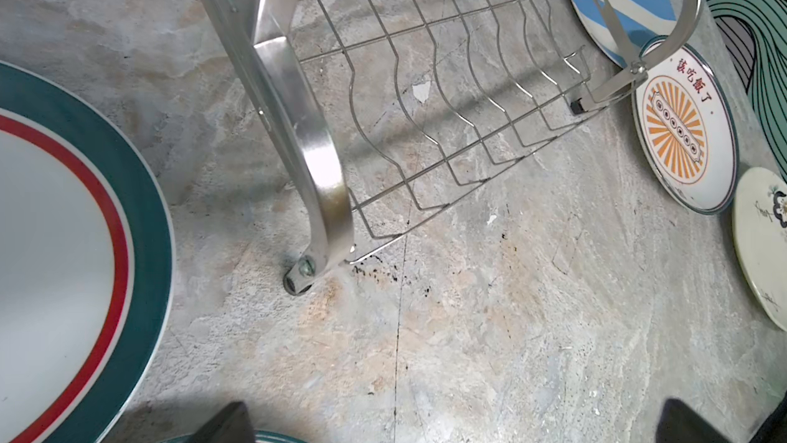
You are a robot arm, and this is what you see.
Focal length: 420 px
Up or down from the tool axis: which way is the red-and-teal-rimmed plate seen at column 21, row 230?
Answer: down
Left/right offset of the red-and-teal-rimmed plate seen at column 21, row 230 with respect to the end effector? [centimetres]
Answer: left: 20.4 centimetres
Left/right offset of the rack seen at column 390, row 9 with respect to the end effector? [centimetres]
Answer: left: 4.9 centimetres
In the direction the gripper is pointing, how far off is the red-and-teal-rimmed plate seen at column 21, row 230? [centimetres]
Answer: approximately 10.8 centimetres
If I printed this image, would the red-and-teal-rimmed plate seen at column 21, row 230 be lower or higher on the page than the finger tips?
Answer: higher
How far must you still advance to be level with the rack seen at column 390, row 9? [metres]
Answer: approximately 0.306 metres
